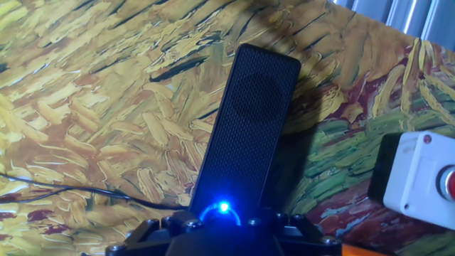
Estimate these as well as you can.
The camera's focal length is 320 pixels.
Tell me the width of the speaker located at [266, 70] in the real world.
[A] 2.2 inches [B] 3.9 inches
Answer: A
